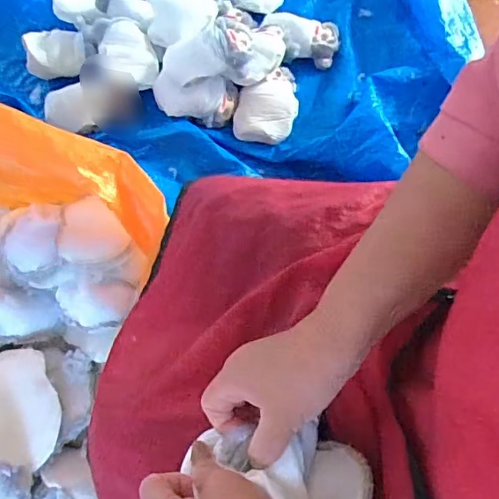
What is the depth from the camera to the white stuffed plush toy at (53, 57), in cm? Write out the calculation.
Edge pixels: (25, 52), (85, 52)
Real span across the line of sight ≈ 12.6 cm
Apparent span = 85 - 25 = 60 px
Focal length ≈ 500 px
Distance from the camera = focal length × real span / apparent span = 500 × 12.6 / 60 = 105.0 cm
